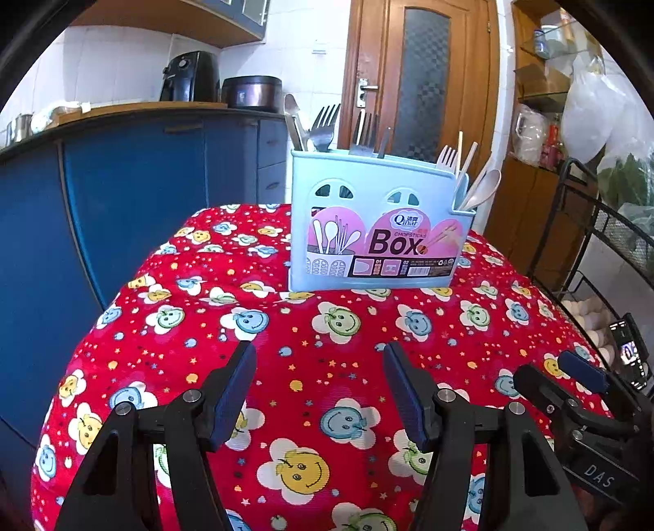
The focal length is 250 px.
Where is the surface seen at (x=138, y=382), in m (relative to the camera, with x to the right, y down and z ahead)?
(-0.131, 0.074, 0.135)

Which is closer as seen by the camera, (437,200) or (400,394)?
(400,394)

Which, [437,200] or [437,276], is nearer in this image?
[437,200]

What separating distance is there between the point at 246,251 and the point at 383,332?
20.7cm

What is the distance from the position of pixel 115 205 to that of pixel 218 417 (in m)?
0.549

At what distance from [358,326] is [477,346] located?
117mm

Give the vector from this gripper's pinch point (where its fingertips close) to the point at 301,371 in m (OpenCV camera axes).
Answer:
(-0.015, 0.031, 0.041)

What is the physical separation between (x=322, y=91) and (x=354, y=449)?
149.5 centimetres

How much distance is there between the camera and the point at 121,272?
1.456 feet

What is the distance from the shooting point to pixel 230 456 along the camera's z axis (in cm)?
11.0

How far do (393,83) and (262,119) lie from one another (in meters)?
0.730

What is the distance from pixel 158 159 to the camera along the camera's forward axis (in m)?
0.471

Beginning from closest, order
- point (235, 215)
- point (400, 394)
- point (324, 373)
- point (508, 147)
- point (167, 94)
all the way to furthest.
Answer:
point (400, 394) < point (324, 373) < point (235, 215) < point (167, 94) < point (508, 147)

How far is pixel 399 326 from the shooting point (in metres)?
0.212

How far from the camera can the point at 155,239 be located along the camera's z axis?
0.542 metres

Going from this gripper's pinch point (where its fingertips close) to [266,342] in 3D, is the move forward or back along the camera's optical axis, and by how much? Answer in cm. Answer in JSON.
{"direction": "forward", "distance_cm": 5.5}

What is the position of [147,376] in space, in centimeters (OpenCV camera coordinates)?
(-12.7, 7.0, 14.1)

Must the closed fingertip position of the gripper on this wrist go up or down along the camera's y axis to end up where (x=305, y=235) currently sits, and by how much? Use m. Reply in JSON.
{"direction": "up", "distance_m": 0.073}

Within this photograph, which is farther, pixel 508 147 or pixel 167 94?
pixel 508 147

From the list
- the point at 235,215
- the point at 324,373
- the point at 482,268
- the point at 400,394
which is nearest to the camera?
the point at 400,394

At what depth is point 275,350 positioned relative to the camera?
18.3 cm

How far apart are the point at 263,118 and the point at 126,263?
0.842 meters

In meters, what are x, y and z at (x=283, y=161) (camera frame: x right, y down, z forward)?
(-0.218, -0.666, 1.296)

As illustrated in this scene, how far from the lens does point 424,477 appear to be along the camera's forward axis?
0.104m

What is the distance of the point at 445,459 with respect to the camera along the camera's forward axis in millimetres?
47

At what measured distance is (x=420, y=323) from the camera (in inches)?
8.67

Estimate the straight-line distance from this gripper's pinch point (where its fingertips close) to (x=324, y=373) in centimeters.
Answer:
5.2
